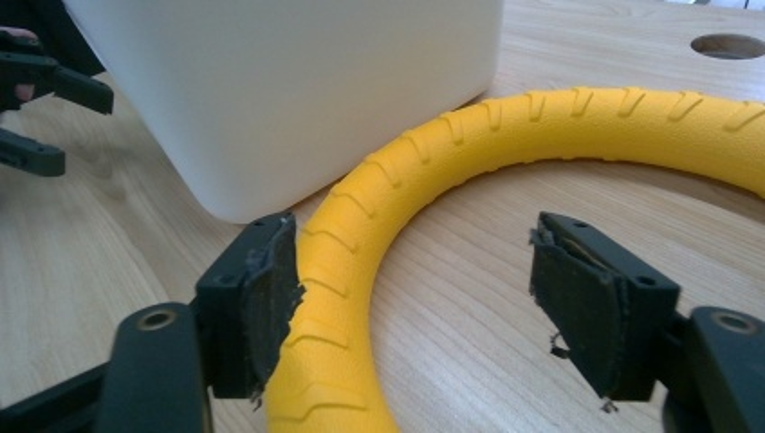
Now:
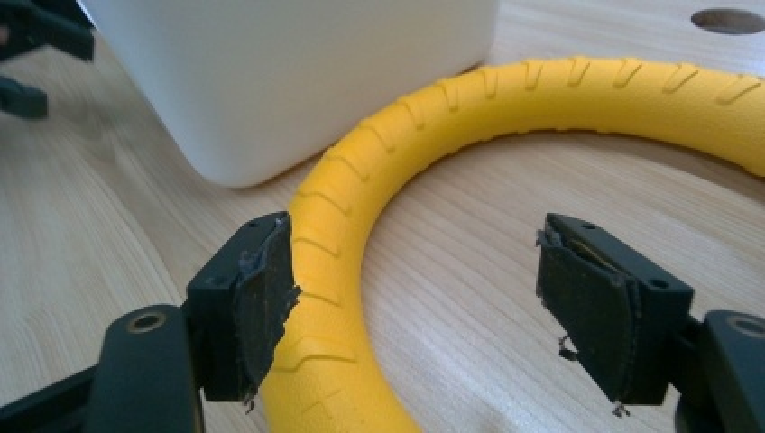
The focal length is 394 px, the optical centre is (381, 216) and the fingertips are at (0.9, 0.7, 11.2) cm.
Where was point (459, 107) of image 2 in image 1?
[463, 140]
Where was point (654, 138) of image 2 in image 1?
[662, 165]
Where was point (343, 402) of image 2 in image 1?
out of view
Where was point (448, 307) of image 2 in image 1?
[460, 345]
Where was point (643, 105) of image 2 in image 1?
[648, 133]
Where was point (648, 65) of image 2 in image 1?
[651, 94]
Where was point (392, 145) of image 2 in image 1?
[398, 180]
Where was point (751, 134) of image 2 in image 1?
[762, 160]
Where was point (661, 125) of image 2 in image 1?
[669, 152]
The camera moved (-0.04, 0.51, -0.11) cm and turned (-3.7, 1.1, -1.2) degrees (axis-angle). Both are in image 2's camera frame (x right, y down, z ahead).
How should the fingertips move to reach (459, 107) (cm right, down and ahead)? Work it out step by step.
Match in image 1: (463, 140)
Lens distortion: small
Corrected for the turn = (463, 140) rotated by (3.7, -1.1, 1.2) degrees = (458, 115)
Parallax in y = 115 − 107 = 8 px, too small to triangulate
Depth ≈ 21.5 cm
Right of the camera = (x − centre x) × depth ÷ focal length = (459 − 381) × 21.5 ÷ 394 = 4.3 cm
Down from the camera = (y − centre y) × depth ÷ focal length = (107 − 216) × 21.5 ÷ 394 = -5.9 cm
Offset = (right, down, depth) − fingertips = (4.3, -5.9, 21.5) − (0.9, 0.7, 11.2) = (3.4, -6.6, 10.3) cm
Would closing now pinch that exact spot? no
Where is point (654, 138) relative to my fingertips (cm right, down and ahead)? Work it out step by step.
Match in image 1: (662, 165)
Lens distortion: small
Corrected for the turn = (662, 165) rotated by (3.7, -1.1, 1.2) degrees = (655, 146)
Parallax in y = 146 − 138 = 8 px, too small to triangulate
Depth ≈ 22.2 cm
Right of the camera ≈ 15.5 cm
Down from the camera ≈ -4.5 cm
Offset = (right, down, depth) − fingertips = (15.5, -4.5, 22.2) − (0.9, 0.7, 11.2) = (14.6, -5.2, 11.0) cm
Would closing now pinch that exact spot? no
